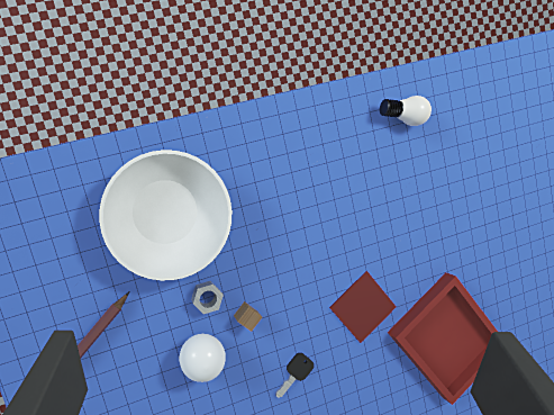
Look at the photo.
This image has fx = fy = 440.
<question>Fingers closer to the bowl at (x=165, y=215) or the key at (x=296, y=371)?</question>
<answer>the bowl</answer>
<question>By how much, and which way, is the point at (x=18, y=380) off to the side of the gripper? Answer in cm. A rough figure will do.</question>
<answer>left 21 cm</answer>
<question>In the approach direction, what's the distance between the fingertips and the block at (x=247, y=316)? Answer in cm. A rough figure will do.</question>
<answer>24 cm</answer>
